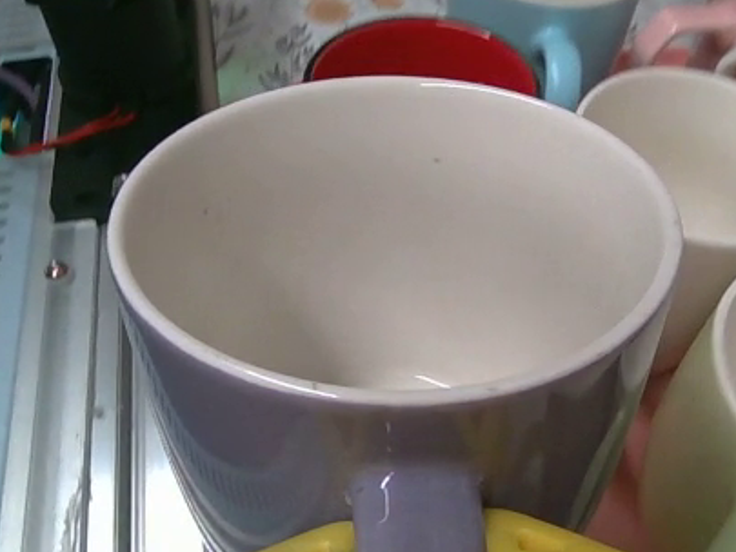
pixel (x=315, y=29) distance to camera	43.6 centimetres
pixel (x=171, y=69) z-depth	36.7 centimetres
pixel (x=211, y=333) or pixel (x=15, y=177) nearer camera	pixel (x=211, y=333)
